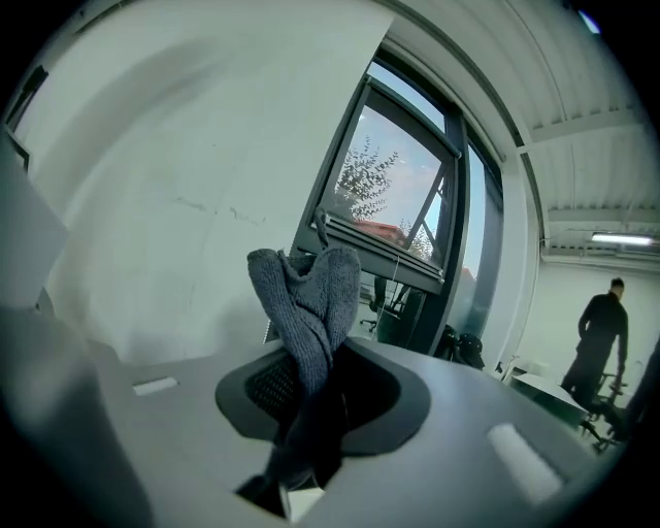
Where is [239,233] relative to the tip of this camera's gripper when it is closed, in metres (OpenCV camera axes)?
(-0.088, -0.082, 0.052)

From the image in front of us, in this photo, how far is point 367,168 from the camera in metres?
0.558

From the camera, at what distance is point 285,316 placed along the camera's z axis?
7.9 cm

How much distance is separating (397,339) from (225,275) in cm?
97.3

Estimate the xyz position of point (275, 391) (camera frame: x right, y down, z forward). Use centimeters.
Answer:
(-2.7, 7.2, 6.8)

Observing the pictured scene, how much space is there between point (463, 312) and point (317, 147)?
5.070 ft

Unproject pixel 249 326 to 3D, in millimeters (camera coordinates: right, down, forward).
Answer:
(-91, 79, 166)

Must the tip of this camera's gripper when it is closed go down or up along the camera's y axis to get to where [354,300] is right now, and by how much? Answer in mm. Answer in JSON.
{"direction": "up", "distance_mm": 28}

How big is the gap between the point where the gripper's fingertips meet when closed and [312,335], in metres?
0.028

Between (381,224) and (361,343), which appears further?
(381,224)

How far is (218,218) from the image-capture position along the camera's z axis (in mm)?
150

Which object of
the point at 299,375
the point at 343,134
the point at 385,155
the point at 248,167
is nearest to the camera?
the point at 299,375

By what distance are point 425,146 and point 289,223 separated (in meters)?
0.942

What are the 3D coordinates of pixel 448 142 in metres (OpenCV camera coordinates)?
(0.733, -0.702, 0.655)

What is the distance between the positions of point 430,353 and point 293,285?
0.920m

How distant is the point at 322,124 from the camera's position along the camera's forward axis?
18.0cm

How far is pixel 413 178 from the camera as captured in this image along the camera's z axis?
635 mm

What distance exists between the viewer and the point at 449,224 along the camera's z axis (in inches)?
27.54

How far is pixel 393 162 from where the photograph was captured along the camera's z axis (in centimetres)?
59.6

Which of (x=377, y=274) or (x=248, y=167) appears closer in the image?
(x=248, y=167)

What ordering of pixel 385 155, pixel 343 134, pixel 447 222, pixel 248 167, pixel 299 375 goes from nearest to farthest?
pixel 299 375
pixel 248 167
pixel 343 134
pixel 385 155
pixel 447 222

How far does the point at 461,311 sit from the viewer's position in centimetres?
99.9

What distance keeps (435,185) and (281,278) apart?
0.953 metres

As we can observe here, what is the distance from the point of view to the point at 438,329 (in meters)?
0.644

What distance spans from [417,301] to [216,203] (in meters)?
0.963

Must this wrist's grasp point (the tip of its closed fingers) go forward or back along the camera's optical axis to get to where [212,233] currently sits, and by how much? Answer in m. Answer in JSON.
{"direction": "forward", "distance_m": 0.043}

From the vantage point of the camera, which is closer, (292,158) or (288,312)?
(288,312)
